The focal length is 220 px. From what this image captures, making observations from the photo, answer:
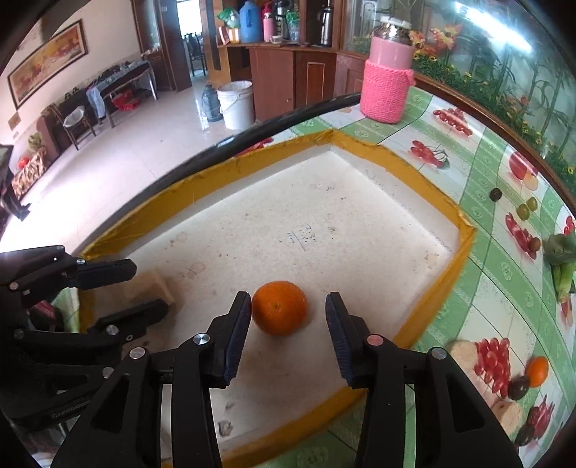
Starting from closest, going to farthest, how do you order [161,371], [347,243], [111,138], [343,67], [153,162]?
[161,371], [347,243], [343,67], [153,162], [111,138]

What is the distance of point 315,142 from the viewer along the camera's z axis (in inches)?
8.72

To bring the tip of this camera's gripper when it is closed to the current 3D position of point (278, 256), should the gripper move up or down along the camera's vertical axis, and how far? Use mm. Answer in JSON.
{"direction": "up", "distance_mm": 24}

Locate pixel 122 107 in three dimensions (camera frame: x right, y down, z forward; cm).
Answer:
(-273.3, -221.7, 243.6)

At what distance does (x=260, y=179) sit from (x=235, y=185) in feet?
0.09

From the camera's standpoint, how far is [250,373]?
12.4 cm

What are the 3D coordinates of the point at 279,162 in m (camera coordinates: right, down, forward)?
(-0.007, -0.078, 0.214)

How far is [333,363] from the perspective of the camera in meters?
0.13

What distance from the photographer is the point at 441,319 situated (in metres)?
0.14

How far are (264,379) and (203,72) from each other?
4619 millimetres

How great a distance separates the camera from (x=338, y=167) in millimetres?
228

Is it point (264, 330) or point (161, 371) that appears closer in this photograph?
point (161, 371)

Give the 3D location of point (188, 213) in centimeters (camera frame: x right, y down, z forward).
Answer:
(-9.0, -2.4, 18.9)

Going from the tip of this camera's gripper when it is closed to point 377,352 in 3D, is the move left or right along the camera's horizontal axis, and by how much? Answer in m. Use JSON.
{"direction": "right", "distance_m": 0.032}

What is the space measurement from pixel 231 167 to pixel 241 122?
1727 millimetres

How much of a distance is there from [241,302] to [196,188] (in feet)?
0.39

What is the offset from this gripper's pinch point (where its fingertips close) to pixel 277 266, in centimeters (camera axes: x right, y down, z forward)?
(-0.8, -1.6, 3.9)

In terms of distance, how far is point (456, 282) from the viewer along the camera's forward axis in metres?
0.15

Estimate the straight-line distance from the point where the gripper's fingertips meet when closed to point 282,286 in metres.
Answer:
0.01

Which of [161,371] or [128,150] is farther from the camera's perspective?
[128,150]

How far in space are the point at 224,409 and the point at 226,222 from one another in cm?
15.0

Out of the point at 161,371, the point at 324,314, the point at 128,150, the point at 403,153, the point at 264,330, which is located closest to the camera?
the point at 161,371

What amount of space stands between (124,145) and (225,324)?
2638mm

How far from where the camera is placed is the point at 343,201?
7.96 inches

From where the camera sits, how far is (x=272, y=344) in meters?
0.14

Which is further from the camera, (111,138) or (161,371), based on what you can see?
(111,138)

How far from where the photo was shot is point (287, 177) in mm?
219
